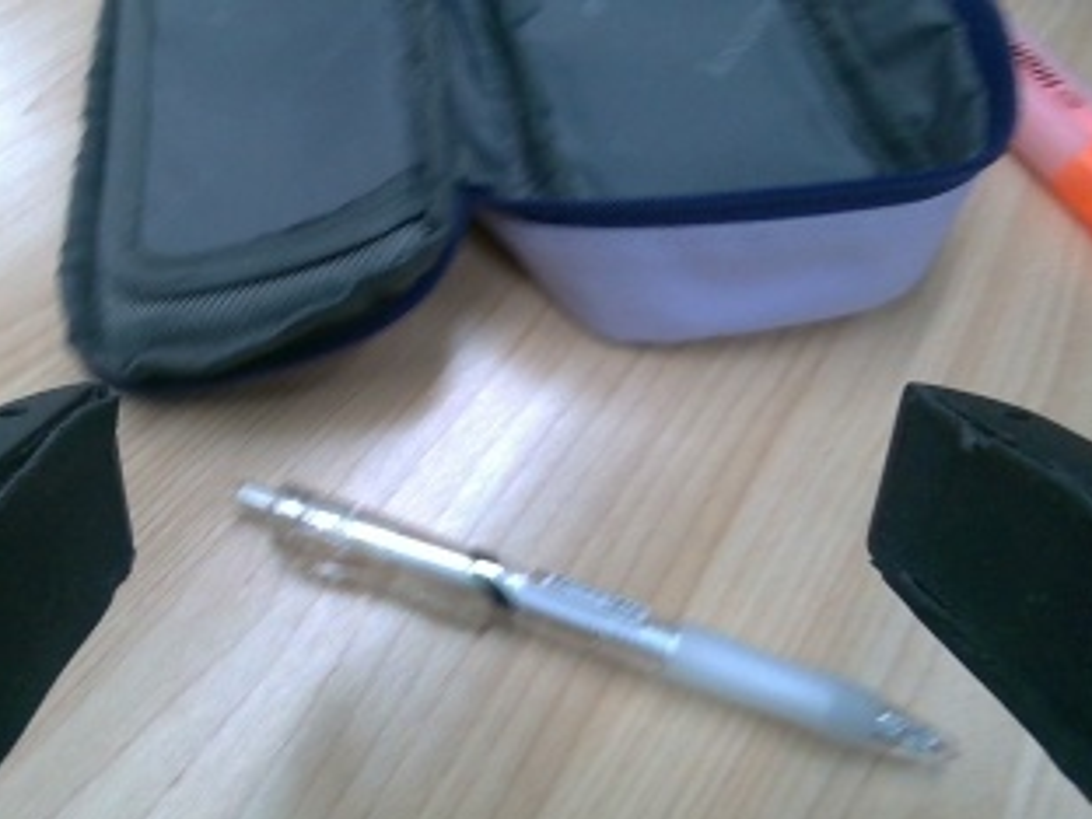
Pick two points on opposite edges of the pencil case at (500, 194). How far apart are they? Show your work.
Physical size ≈ 21.2 cm
Opposite edges: (75, 194), (964, 194)
Size in pixels = 964 - 75 = 889 px
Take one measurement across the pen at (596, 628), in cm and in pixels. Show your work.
Physical size ≈ 14.8 cm
Opposite edges: (251, 512), (951, 748)
Size in pixels = √((951 - 251)² + (748 - 512)²) = 739 px
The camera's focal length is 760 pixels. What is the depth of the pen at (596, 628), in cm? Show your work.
Distance = focal length × physical size / size in pixels = 760 × 14.8 / 739 = 15.2 cm
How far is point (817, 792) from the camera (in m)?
0.141
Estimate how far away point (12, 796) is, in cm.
14.2
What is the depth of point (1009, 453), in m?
0.067
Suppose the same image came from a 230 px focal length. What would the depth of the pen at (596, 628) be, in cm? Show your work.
Distance = focal length × physical size / size in pixels = 230 × 14.8 / 739 = 4.6 cm
